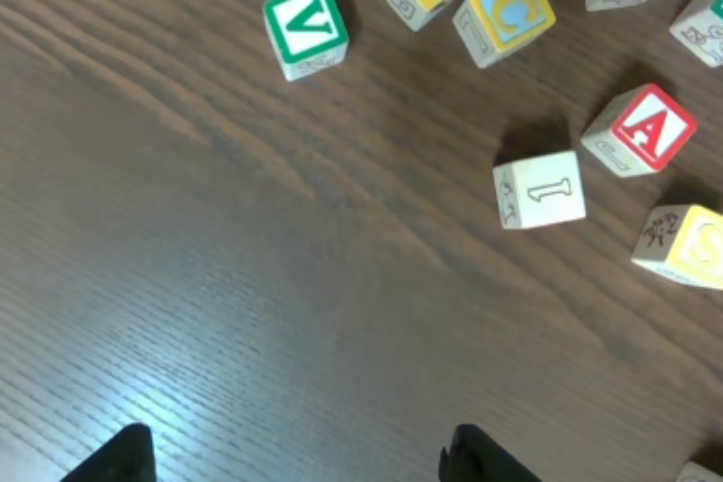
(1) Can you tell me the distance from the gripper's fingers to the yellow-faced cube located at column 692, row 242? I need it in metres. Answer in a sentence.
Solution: I'd put it at 0.248 meters.
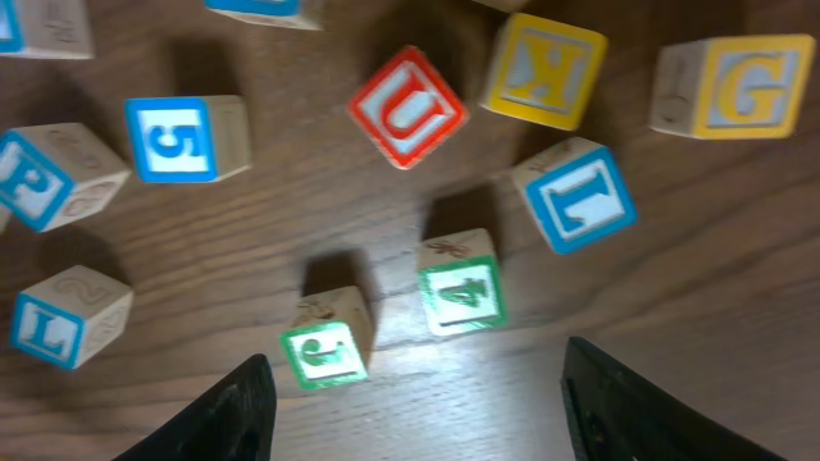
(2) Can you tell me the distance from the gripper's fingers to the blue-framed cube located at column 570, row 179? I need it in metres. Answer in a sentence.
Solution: I'd put it at 0.090 meters.
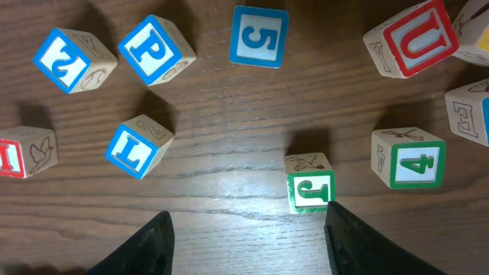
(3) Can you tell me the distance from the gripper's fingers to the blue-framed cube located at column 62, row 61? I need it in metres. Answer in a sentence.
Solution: I'd put it at 0.149 meters.
